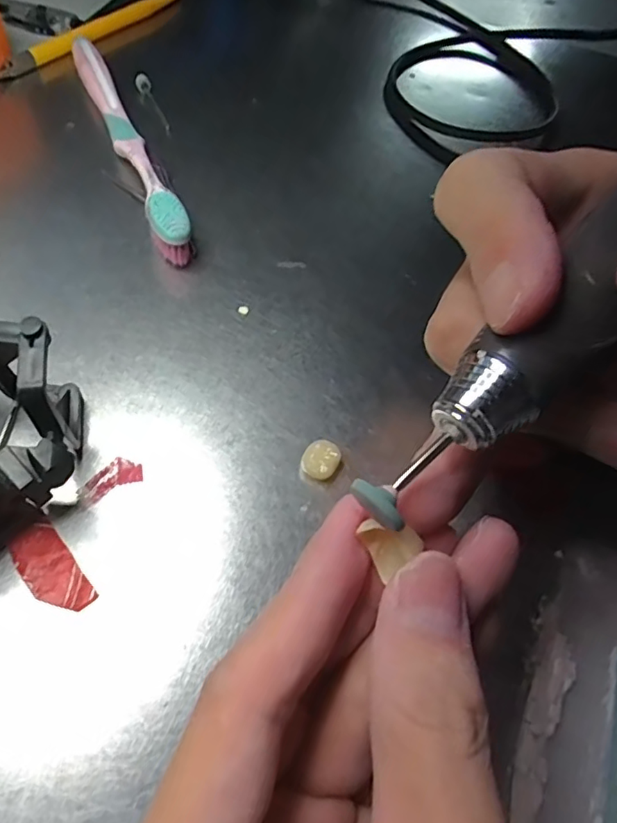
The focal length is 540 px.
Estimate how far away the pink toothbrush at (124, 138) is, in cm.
25.4
